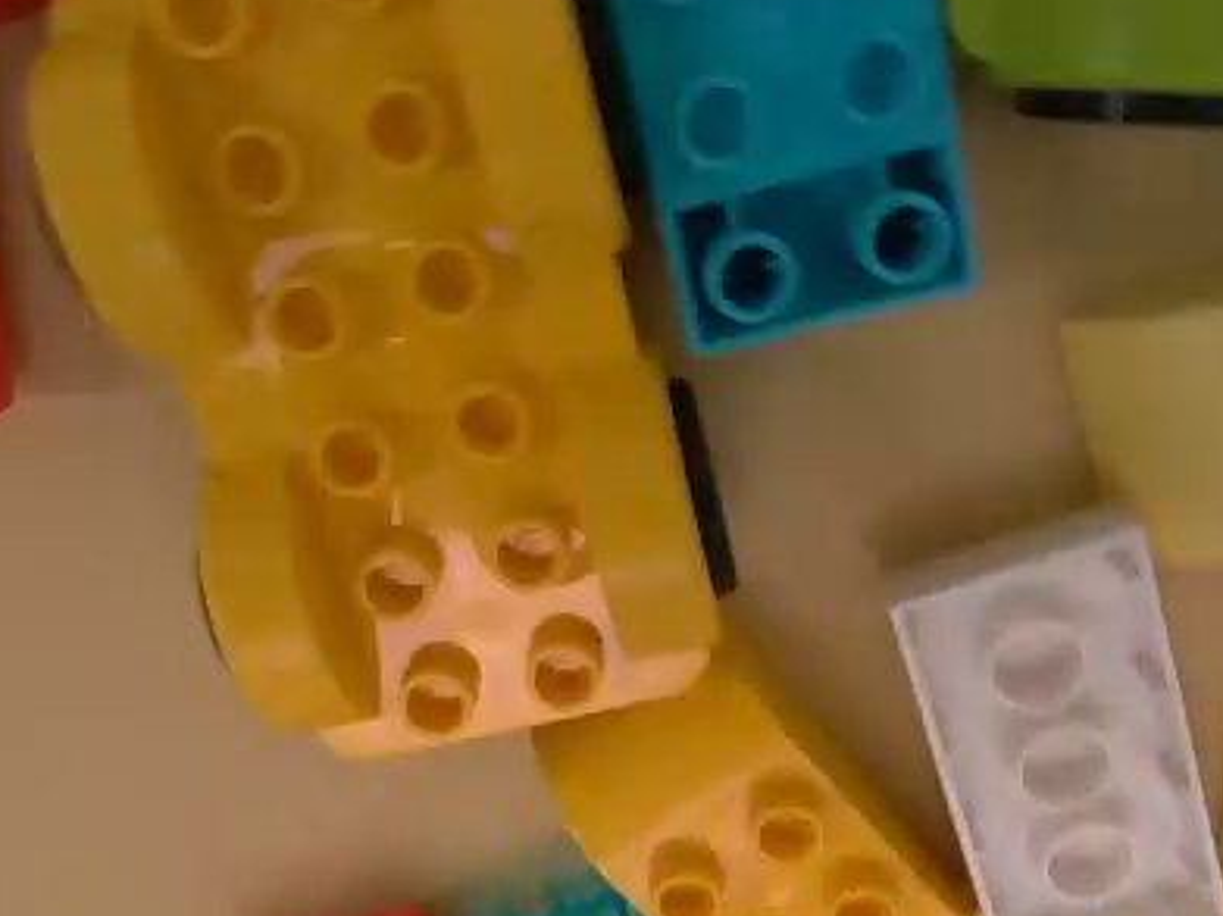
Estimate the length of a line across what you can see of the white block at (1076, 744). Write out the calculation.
True size ~ 3.2 cm
Endpoints: (942, 780), (1184, 716)
Apparent size = sqrt((1184 - 942)**2 + (780 - 716)**2) = 250 px
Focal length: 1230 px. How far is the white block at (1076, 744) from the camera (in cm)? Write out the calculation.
Depth = focal length * true size / apparent size = 1230 * 3.2 / 250 = 15.7 cm
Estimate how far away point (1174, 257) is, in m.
0.150
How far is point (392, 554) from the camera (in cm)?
14.1
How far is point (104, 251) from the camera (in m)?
0.124
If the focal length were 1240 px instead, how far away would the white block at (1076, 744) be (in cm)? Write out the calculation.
Depth = focal length * true size / apparent size = 1240 * 3.2 / 250 = 15.9 cm
